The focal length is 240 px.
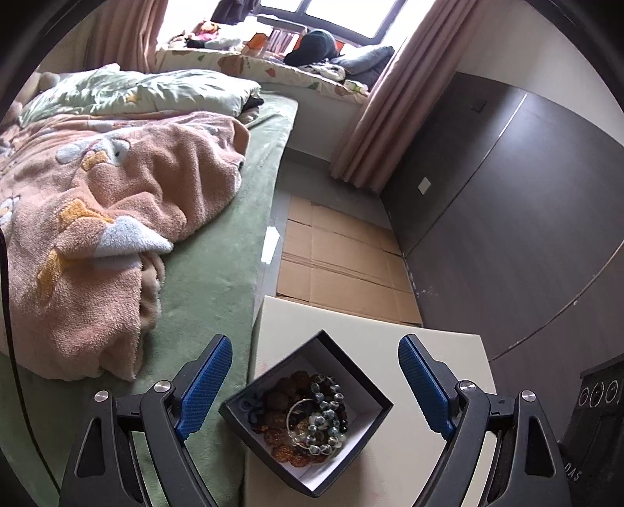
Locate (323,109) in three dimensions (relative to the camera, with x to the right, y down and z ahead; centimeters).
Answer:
(5.8, -105.2, 130.8)

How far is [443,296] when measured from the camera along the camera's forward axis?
961mm

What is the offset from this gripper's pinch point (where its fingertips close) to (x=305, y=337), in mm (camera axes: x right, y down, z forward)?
(-10, 42, 146)

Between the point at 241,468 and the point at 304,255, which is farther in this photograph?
the point at 304,255

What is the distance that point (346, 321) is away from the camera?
1.031 feet

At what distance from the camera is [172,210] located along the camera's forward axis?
267mm

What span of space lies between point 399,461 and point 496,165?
111.5 centimetres

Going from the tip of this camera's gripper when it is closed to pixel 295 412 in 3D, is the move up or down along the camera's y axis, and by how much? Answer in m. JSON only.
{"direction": "down", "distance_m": 0.089}

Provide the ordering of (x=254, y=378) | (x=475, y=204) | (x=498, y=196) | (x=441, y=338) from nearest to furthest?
(x=254, y=378), (x=441, y=338), (x=498, y=196), (x=475, y=204)

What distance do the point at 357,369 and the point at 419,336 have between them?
190 mm

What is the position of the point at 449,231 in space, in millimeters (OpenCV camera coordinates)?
(643, -190, 1008)

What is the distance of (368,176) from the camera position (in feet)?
5.097

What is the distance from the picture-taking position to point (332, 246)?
3.757 ft

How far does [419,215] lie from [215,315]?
4.233 ft

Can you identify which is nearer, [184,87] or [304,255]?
[184,87]

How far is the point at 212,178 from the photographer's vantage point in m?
0.324

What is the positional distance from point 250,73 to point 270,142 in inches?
40.85

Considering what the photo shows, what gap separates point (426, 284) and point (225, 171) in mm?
1042

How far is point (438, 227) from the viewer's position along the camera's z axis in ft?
3.564

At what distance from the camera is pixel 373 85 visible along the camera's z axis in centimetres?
123.6

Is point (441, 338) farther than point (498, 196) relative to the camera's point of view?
No

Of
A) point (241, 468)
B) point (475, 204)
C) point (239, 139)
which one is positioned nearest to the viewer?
point (241, 468)

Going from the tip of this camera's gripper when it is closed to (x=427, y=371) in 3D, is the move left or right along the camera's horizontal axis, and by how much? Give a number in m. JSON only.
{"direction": "right", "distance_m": 0.046}

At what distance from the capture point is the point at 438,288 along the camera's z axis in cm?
100.3

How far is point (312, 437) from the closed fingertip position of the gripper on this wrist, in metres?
0.113

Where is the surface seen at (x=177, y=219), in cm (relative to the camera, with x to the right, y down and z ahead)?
(-17.3, -6.6, 26.5)

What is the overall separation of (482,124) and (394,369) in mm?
1264
